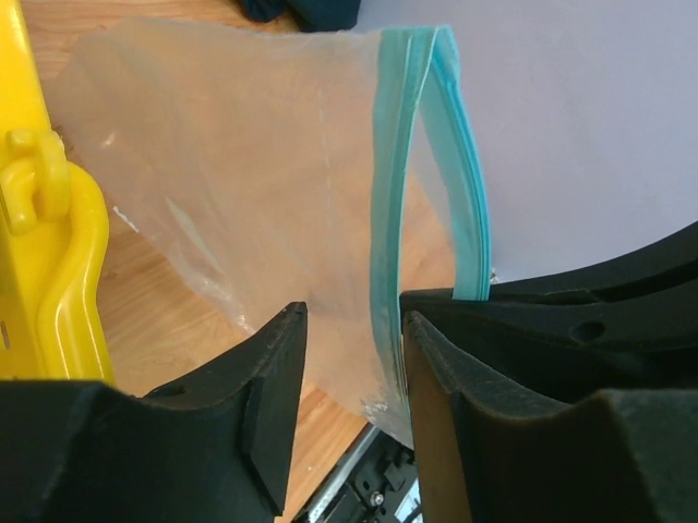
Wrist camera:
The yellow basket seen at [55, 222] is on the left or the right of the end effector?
left

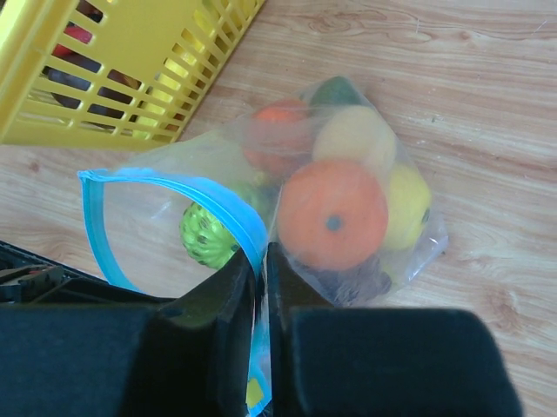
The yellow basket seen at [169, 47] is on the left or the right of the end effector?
left

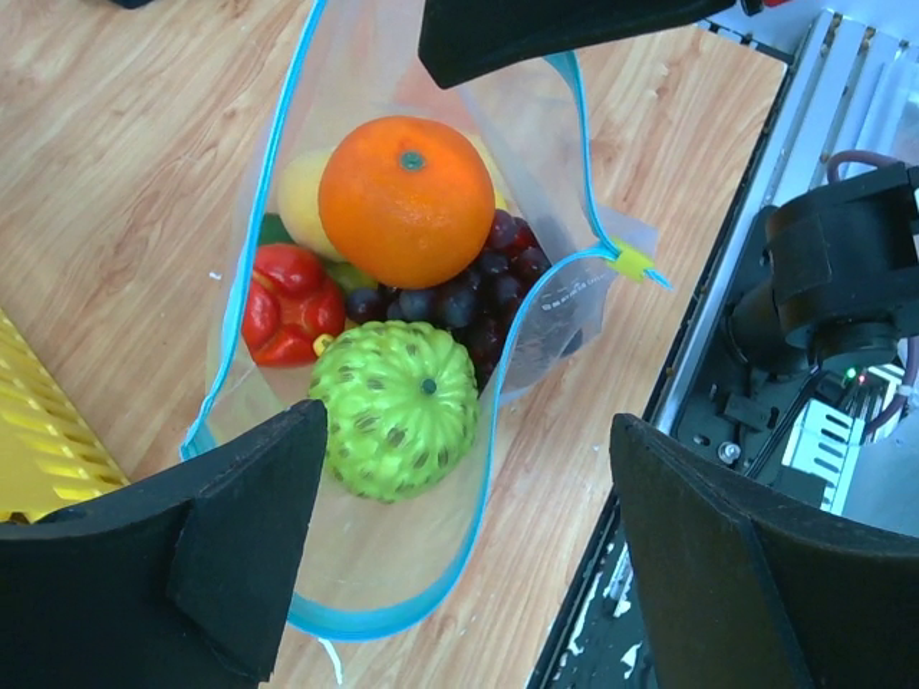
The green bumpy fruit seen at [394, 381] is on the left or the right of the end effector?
left

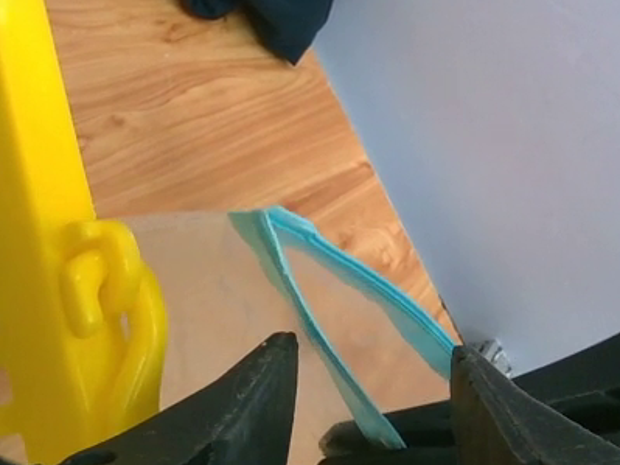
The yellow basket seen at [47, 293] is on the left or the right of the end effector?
left

